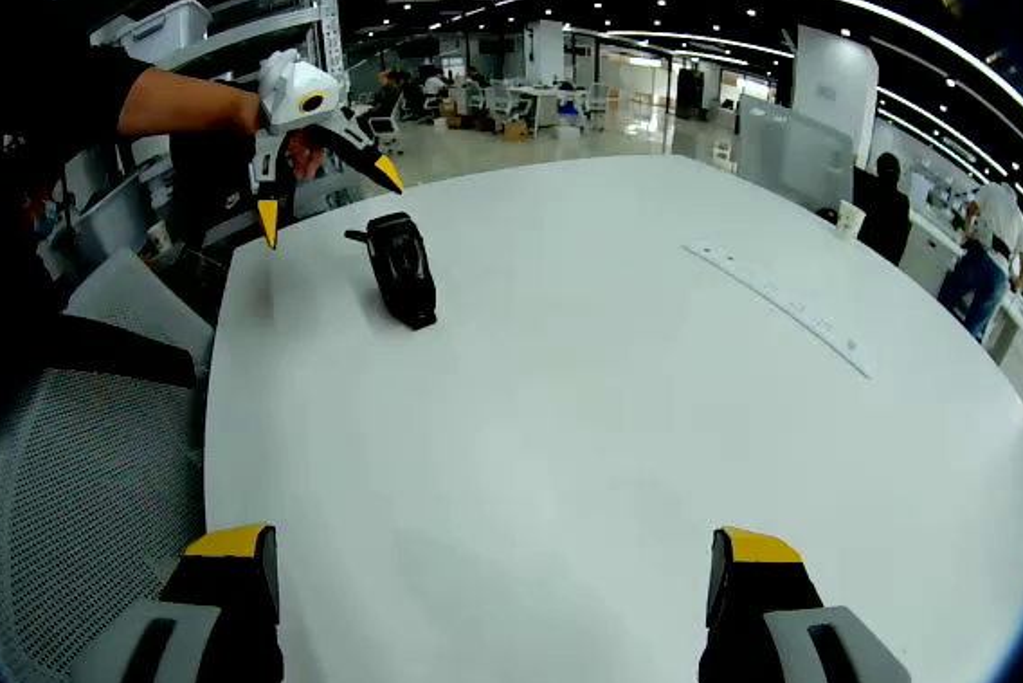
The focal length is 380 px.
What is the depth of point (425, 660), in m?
0.144
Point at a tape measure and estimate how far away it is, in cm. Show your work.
Position in the image: (402, 267)
Opposite edges: (377, 284), (426, 256)
Size in pixels = sqrt((426 - 377)^2 + (284 - 256)^2) = 56 px
Actual size ≈ 5.3 cm
Depth = focal length * actual size / size in pixels = 380 * 5.3 / 56 = 36.0 cm
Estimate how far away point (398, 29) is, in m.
4.516
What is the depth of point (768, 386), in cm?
26.6
